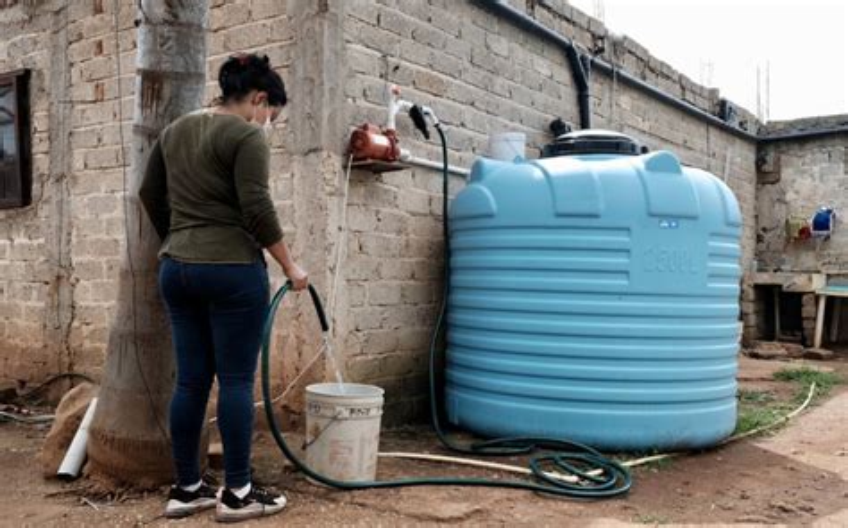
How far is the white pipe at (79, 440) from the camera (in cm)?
302.2
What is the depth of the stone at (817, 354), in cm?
802.3
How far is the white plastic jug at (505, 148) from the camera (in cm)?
474.2
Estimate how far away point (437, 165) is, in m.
4.338
